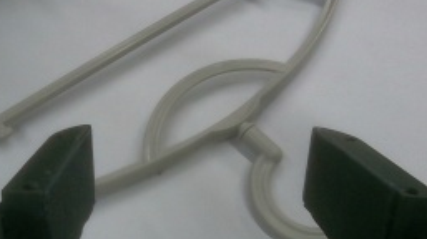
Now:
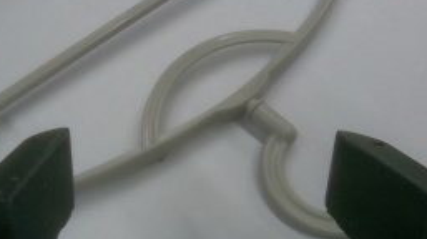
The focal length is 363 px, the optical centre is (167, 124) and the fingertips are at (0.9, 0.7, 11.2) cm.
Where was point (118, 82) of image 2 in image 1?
[124, 100]
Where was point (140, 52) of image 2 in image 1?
[145, 73]
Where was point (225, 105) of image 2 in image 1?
[219, 126]
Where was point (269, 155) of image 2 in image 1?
[257, 173]
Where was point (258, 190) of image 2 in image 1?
[246, 204]
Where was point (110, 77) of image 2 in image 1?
[116, 95]
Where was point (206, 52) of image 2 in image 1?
[205, 77]
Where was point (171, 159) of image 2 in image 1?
[169, 173]
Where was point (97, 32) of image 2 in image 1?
[106, 53]
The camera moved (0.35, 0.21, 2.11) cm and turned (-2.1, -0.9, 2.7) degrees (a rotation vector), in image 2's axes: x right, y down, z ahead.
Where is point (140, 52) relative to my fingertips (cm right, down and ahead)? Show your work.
Match in image 1: (145, 73)
Lens distortion: small
Without the rotation = (145, 73) rotated by (2.1, 0.9, -2.7) degrees = (148, 60)
Disparity in x = 148 - 140 = 8 px, too small to triangulate
Depth ~ 24.0 cm
Right of the camera = (x - centre x) * depth / focal length = (140 - 167) * 24.0 / 363 = -1.8 cm
Down from the camera = (y - centre y) * depth / focal length = (52 - 124) * 24.0 / 363 = -4.8 cm
From the fingertips = (right, down, depth) - fingertips = (-1.8, -4.8, 24.0) - (0.9, 0.7, 11.2) = (-2.7, -5.5, 12.8) cm
Between the fingers? no
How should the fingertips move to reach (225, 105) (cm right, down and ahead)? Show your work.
Match in image 1: (219, 126)
Lens distortion: small
Without the rotation = (219, 126) rotated by (2.1, 0.9, -2.7) degrees = (225, 110)
Disparity in y = 110 - 105 = 5 px, too small to triangulate
Depth ~ 19.7 cm
Right of the camera = (x - centre x) * depth / focal length = (225 - 167) * 19.7 / 363 = 3.1 cm
Down from the camera = (y - centre y) * depth / focal length = (105 - 124) * 19.7 / 363 = -1.0 cm
From the fingertips = (right, down, depth) - fingertips = (3.1, -1.0, 19.7) - (0.9, 0.7, 11.2) = (2.2, -1.7, 8.5) cm
Between the fingers? no
